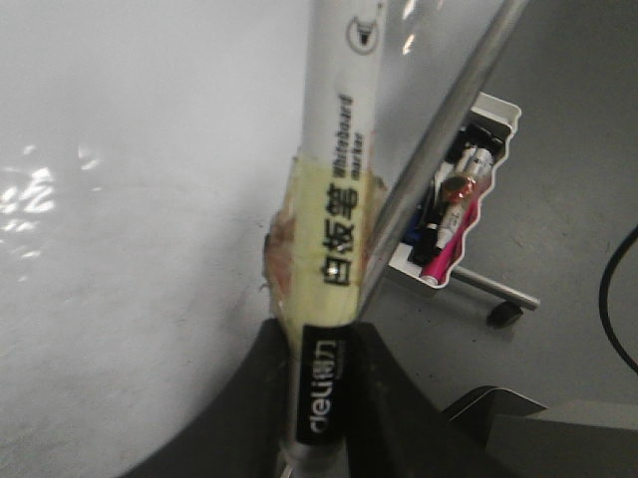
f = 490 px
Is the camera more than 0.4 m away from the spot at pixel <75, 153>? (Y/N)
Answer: N
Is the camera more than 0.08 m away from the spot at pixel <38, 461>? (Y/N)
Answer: Y
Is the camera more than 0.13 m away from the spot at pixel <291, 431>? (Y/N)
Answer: N
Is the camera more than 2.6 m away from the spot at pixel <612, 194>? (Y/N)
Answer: N
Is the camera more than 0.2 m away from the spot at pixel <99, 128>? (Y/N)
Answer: N
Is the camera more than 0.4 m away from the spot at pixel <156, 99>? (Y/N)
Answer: N
